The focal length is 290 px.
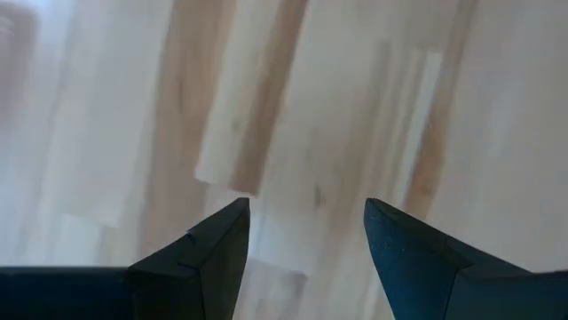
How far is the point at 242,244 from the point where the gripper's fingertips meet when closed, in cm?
3.1

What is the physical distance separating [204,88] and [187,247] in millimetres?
145

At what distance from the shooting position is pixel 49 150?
20.6 cm

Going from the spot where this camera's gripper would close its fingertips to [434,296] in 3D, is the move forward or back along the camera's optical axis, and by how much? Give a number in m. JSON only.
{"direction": "back", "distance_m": 0.042}

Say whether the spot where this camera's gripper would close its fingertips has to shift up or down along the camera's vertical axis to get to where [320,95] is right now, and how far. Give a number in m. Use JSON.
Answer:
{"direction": "up", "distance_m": 0.061}

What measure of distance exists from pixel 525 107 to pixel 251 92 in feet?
0.55

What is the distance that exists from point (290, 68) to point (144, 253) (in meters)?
0.16

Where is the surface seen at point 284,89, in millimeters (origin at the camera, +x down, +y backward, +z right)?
(-47, -185, -1)

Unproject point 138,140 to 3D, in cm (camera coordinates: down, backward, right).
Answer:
(-1.5, -19.8, -10.2)

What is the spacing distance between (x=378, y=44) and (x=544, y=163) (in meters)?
0.12

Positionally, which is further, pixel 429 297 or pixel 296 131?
pixel 296 131

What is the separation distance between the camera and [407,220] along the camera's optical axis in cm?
8.7

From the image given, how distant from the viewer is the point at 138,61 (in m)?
0.20

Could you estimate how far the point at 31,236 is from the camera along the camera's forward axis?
211mm

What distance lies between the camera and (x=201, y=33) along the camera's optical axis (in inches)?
7.46

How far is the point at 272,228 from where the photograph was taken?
19.0cm

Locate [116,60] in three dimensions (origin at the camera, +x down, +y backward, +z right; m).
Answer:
(-0.070, -0.197, -0.117)

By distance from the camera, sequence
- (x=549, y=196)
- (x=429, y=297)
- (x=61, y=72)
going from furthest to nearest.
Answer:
(x=61, y=72) > (x=549, y=196) > (x=429, y=297)

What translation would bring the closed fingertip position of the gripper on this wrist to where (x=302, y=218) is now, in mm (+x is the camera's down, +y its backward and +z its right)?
(17, -78, 0)

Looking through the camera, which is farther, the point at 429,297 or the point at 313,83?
the point at 313,83

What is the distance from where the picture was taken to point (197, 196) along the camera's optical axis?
19.5cm

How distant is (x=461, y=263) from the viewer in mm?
63

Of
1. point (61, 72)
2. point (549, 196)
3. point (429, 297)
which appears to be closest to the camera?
point (429, 297)

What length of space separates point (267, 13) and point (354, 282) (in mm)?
182

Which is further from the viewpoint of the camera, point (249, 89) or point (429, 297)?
point (249, 89)

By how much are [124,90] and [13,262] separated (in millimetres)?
157

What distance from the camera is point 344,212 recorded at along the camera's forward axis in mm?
184
